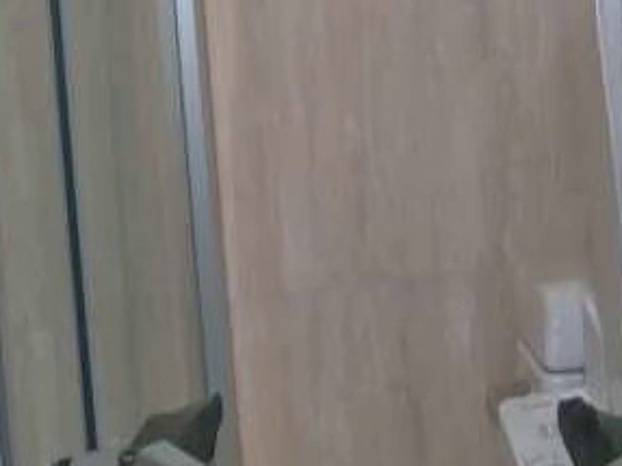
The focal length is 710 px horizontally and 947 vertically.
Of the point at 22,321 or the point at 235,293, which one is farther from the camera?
the point at 235,293

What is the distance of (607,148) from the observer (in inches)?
22.54

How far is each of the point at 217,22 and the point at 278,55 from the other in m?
0.09

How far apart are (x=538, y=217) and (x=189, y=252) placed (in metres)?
0.46

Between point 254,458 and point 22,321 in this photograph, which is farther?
point 254,458

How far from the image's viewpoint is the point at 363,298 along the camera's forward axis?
92.3cm

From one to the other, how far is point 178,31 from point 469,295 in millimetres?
458

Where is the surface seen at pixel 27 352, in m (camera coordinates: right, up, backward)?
(-0.204, -0.064, -0.527)

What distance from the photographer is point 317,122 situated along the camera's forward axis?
3.061 ft

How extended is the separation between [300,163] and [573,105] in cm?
36.6

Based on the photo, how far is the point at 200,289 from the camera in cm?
91.8

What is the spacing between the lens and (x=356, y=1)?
0.93 metres

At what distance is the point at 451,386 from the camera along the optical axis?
0.93m

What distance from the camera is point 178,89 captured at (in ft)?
3.01

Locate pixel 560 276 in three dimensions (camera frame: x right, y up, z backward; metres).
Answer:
(0.332, -0.043, -0.917)

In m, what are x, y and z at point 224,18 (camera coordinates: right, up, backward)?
(-0.115, 0.217, -0.948)

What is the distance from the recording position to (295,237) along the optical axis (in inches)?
36.70

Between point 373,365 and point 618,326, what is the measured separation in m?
0.39

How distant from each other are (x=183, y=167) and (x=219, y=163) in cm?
4.9

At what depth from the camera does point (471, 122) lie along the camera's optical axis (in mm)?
917
